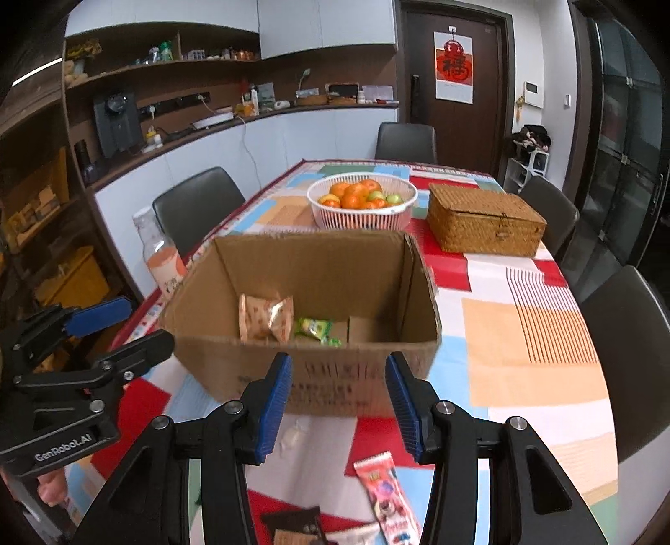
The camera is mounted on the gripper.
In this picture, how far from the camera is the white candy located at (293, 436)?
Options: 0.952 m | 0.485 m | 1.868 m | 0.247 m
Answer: 0.247 m
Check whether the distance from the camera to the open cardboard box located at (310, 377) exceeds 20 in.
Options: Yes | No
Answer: No
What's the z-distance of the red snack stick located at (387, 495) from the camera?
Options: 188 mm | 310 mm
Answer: 188 mm
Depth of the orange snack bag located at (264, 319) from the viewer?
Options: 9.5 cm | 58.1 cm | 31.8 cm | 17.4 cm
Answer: 31.8 cm
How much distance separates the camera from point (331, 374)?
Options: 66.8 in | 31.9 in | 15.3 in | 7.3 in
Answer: 7.3 in
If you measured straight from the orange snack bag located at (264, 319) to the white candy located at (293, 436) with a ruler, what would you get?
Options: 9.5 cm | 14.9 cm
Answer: 14.9 cm
